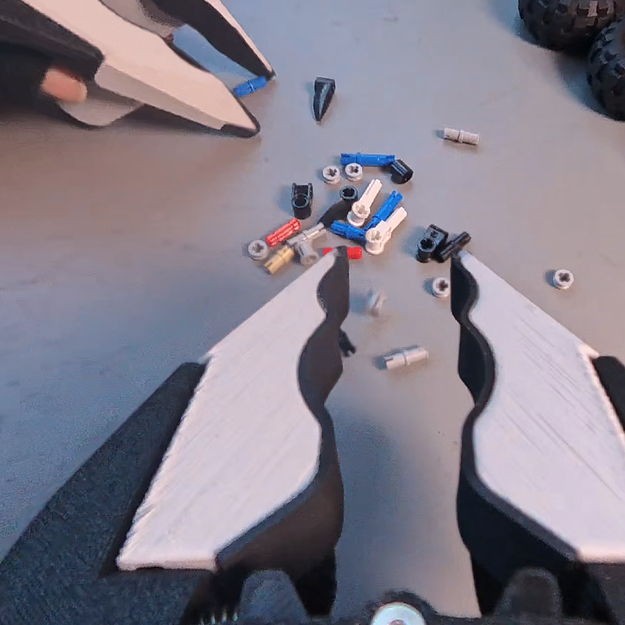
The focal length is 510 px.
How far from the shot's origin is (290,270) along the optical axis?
0.682ft

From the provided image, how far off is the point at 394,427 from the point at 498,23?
0.728 feet

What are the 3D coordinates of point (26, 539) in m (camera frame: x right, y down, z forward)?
(-0.035, 0.029, 0.074)

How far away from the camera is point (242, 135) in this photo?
0.236m

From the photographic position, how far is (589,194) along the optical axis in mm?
203

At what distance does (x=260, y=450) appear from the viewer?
79 millimetres

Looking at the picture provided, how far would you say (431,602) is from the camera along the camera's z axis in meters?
0.150

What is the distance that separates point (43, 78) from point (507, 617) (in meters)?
0.230

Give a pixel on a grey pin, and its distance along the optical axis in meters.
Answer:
[403,358], 0.179 meters

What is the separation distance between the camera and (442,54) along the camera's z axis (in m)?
0.250

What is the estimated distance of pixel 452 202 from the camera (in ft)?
0.692

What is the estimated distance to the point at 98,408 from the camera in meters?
0.193

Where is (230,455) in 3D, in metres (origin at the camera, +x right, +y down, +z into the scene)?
(-0.011, 0.021, 0.079)
